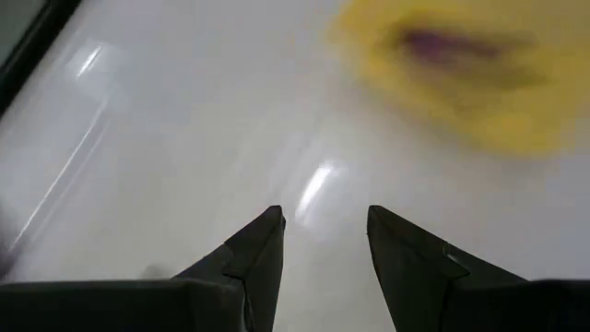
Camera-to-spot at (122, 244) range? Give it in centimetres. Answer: ~26.8 cm.
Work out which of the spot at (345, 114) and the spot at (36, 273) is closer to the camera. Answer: The spot at (345, 114).
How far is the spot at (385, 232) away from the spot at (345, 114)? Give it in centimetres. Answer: ~16.8 cm.
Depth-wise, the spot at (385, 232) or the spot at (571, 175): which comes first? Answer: The spot at (385, 232).
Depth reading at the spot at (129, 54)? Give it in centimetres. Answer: ~31.3 cm.
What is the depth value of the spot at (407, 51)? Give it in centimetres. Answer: ~23.7 cm.
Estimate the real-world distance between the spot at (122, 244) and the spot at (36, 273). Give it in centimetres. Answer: ~9.8 cm.
